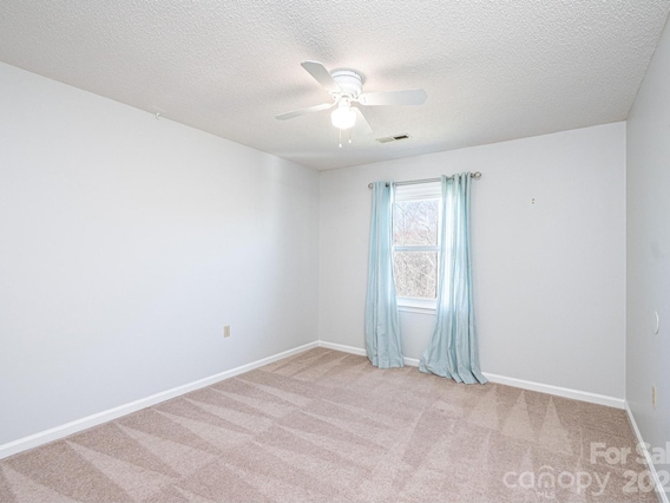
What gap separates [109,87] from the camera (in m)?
2.50

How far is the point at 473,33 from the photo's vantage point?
1.85m

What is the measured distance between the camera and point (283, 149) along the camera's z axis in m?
3.94

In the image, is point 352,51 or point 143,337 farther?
point 143,337

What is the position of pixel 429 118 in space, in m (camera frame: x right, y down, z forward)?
(0.80, -1.12, 3.01)

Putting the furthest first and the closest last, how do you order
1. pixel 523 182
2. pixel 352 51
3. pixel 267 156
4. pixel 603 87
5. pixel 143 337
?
pixel 267 156 → pixel 523 182 → pixel 143 337 → pixel 603 87 → pixel 352 51

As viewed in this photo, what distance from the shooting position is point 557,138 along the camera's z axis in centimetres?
332

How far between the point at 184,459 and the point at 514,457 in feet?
6.83

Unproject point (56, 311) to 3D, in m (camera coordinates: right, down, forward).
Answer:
(-1.92, 0.41, 2.40)

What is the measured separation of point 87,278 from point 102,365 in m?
0.67

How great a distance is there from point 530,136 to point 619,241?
1.22m

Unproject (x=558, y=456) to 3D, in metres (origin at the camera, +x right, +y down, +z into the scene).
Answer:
(1.43, 1.31, 2.29)

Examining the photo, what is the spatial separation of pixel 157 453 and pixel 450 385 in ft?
8.52

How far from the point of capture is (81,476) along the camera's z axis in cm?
200

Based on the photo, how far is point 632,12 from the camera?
1694mm

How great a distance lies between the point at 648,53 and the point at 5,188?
391cm

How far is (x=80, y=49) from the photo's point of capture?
2.02 meters

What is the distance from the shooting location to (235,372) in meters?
3.68

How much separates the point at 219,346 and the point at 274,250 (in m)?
1.25

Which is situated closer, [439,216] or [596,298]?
[596,298]

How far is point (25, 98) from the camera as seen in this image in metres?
2.27

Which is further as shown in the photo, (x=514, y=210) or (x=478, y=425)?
(x=514, y=210)

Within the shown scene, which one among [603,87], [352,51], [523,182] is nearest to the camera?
[352,51]
